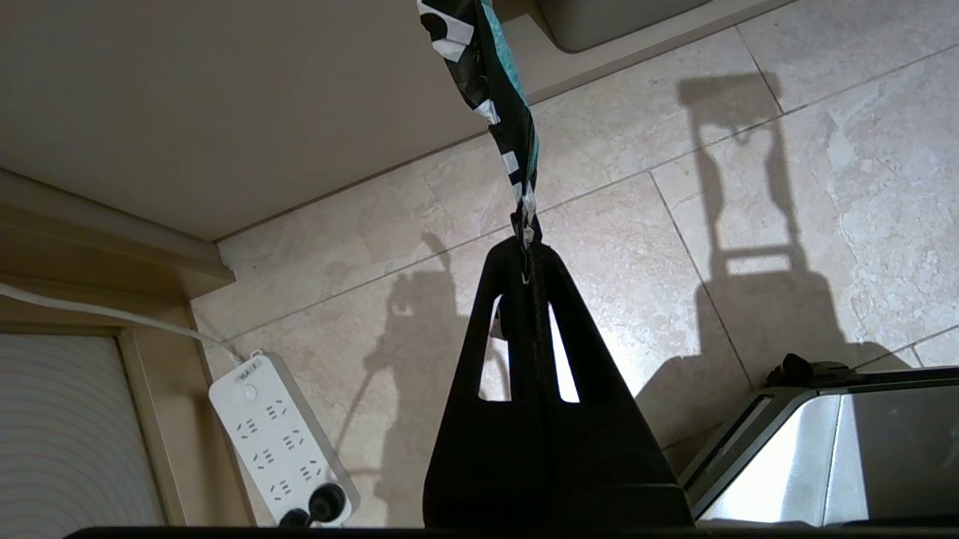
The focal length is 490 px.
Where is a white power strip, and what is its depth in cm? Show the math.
Pixel: (281, 442)
Opposite edges: (246, 467), (320, 426)
Span in the image = sqrt((320 - 246)**2 + (467 - 426)**2) = 85 px
Real span ~ 9.3 cm
Depth = focal length * real span / span in the image = 490 * 9.3 / 85 = 53.6 cm
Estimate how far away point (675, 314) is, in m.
0.599
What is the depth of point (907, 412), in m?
0.342
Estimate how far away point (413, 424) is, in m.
0.597
